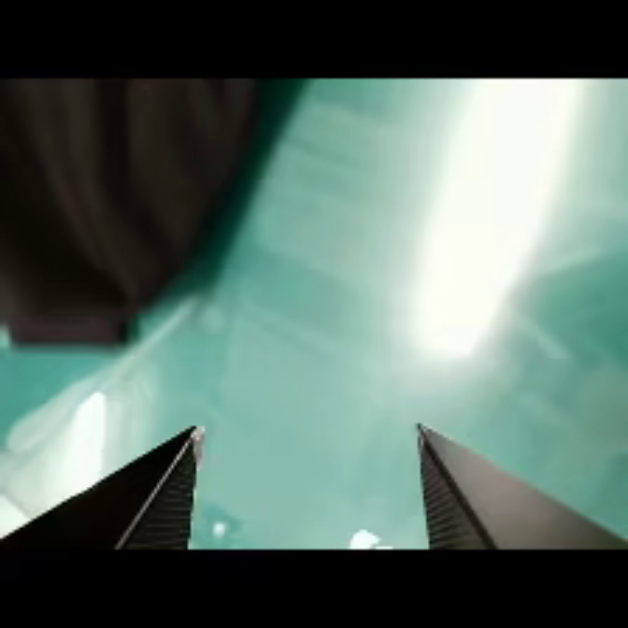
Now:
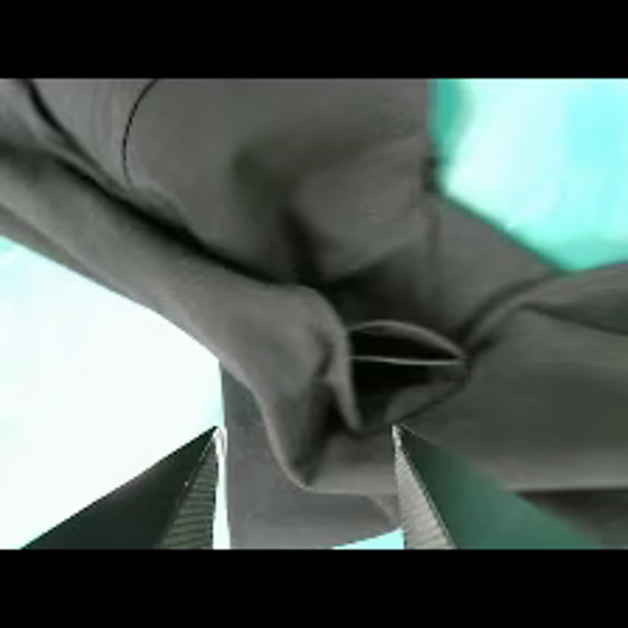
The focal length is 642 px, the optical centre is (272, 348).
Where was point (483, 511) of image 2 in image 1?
on the gripper
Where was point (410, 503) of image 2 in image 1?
on the gripper
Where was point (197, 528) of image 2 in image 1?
on the gripper
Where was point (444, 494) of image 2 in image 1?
on the gripper
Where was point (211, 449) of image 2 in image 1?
on the gripper
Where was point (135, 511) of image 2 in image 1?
on the gripper
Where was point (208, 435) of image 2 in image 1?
on the gripper
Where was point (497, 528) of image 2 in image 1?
on the gripper
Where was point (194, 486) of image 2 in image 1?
on the gripper
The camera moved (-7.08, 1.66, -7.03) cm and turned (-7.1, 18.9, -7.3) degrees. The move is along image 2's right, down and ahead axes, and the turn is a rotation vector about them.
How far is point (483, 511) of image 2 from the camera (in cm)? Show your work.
Same point in image 1: it moves with the camera, so can't triangulate
Depth ≈ 11.4 cm
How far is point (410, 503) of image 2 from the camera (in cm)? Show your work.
Same point in image 1: it moves with the camera, so can't triangulate
Depth ≈ 14.7 cm
